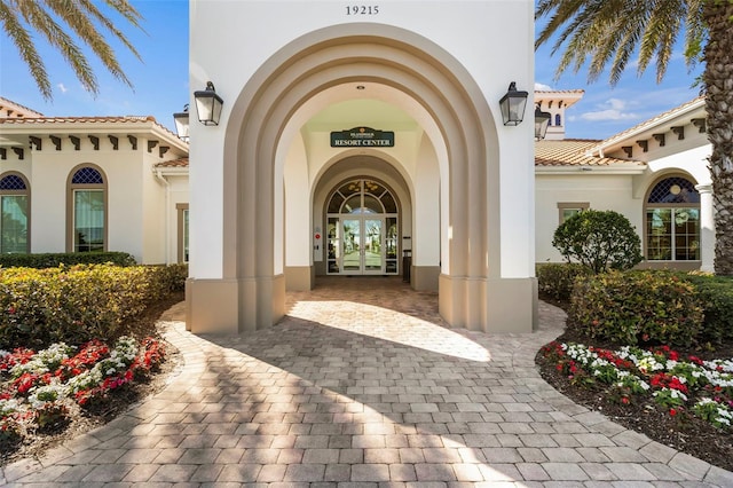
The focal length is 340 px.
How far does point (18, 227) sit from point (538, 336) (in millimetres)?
14967

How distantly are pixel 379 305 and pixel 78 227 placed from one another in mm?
9735

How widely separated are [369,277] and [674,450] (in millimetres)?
11208

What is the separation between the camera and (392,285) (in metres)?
11.3

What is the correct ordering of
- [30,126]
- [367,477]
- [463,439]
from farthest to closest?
[30,126] → [463,439] → [367,477]

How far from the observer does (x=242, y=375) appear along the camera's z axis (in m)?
4.02

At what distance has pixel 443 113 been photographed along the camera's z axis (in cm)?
615

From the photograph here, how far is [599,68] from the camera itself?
8469 millimetres

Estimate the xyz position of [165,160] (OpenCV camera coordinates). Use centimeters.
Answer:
(-674, -278, 1155)

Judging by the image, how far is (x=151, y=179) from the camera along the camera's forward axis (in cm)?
1097

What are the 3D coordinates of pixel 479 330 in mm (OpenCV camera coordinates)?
(1891, 1449, 5777)

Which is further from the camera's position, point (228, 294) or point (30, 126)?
point (30, 126)

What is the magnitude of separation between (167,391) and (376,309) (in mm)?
4511

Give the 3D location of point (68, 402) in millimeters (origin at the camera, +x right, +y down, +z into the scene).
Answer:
(-2768, 1471, 3197)

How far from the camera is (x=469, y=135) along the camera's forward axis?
5938 mm

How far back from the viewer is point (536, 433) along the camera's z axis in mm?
2861

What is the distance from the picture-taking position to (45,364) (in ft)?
12.7

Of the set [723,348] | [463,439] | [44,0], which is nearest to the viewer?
[463,439]

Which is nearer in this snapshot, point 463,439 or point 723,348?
point 463,439

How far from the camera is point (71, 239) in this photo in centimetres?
1057

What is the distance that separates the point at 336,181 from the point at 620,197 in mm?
9876

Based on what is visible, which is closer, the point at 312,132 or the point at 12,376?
the point at 12,376

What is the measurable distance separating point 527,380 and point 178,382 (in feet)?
12.8
